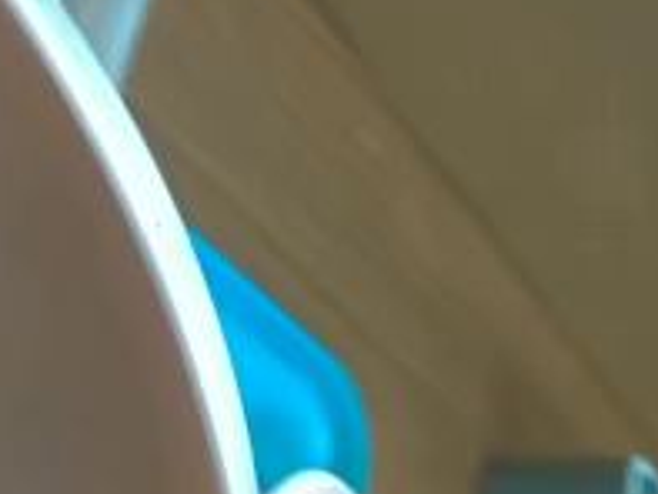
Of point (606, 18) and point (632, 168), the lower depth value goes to point (606, 18).
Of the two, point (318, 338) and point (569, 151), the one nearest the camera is point (318, 338).
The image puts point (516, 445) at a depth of 0.816 metres.
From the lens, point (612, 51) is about 0.647 metres away.
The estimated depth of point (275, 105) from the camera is 0.596 metres.
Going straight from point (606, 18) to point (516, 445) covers 0.338 metres.
